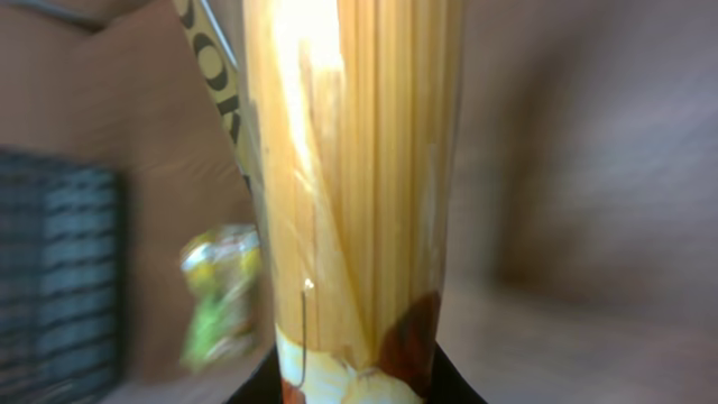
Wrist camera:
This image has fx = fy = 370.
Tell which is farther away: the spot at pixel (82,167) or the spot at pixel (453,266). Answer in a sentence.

The spot at pixel (82,167) is the farther one.

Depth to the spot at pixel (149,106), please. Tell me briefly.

Around 53.2 cm.

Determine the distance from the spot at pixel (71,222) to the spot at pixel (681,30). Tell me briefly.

About 65.2 cm apart.

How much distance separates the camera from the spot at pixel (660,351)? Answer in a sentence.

It's roughly 20.3 cm from the lens.

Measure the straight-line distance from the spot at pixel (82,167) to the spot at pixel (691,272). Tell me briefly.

Close to 66.5 cm.

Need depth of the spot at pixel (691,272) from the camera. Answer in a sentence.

That's 19.9 cm.

